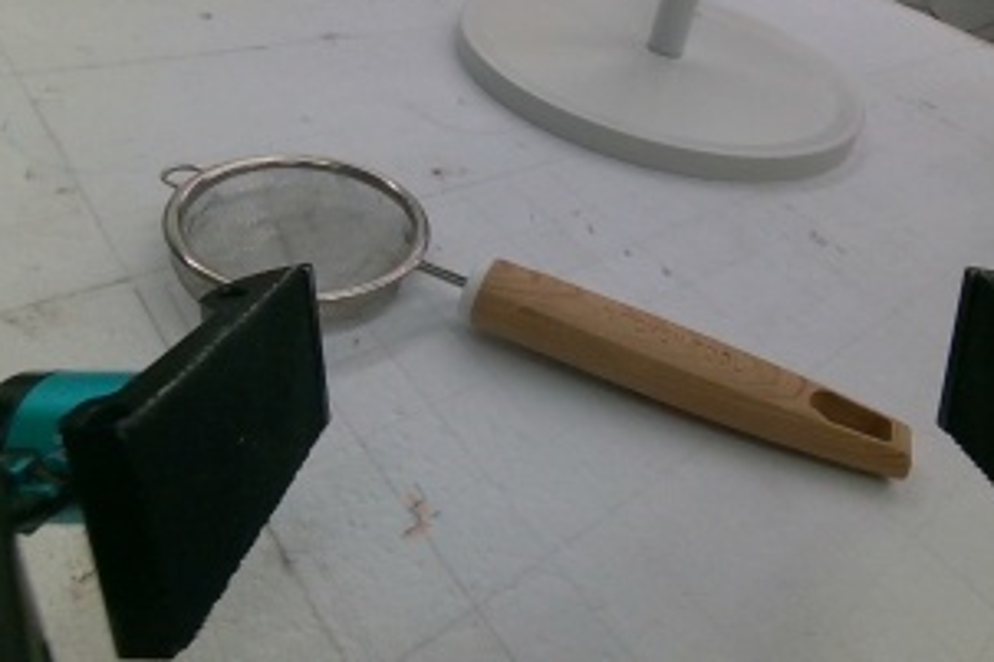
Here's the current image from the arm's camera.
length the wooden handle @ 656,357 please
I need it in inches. Approximately 4.8in.
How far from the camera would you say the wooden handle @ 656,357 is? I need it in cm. Maybe 18.7cm.
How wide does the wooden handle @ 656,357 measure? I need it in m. Roughly 0.020m.
